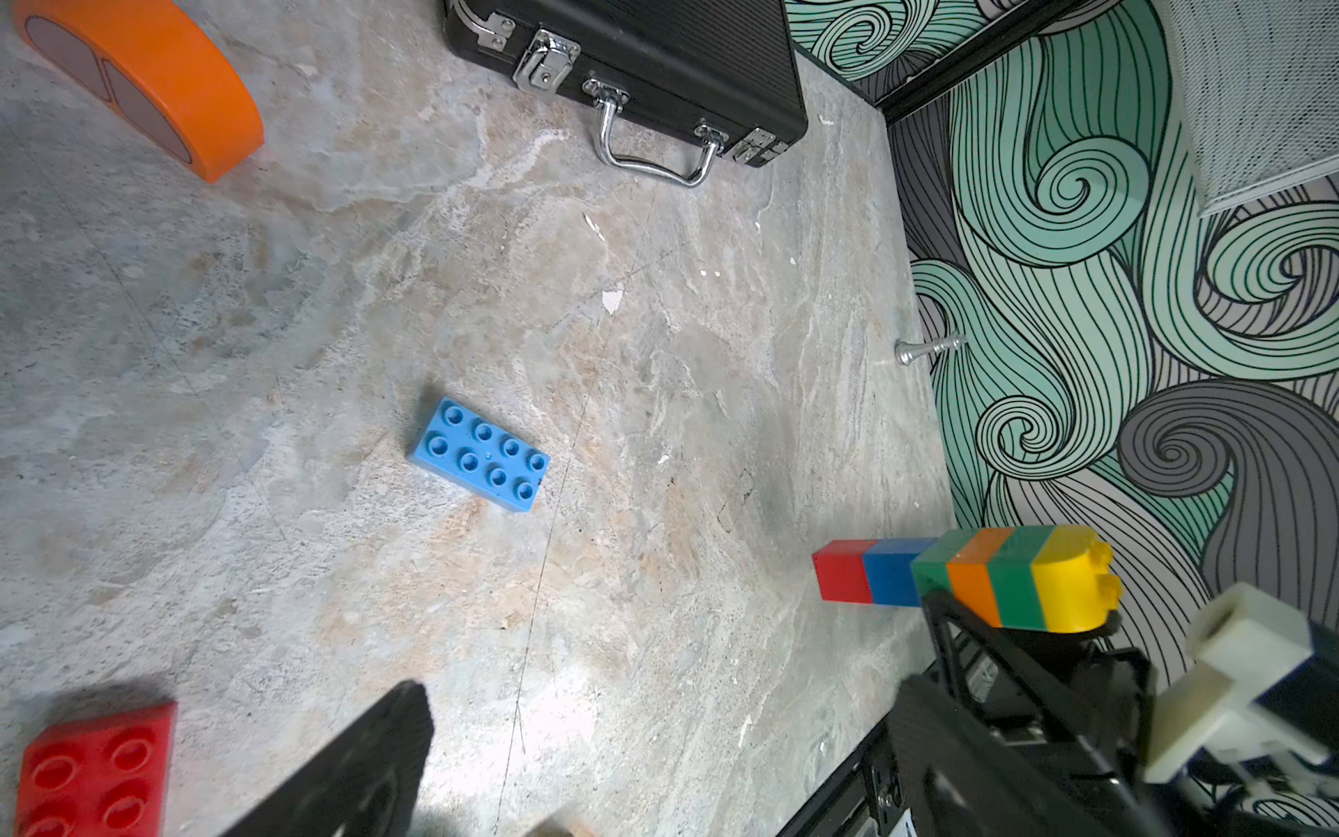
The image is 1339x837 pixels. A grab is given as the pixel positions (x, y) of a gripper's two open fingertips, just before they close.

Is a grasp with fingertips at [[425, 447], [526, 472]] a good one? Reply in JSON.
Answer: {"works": false, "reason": "too_narrow"}

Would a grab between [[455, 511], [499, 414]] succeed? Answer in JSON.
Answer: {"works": true}

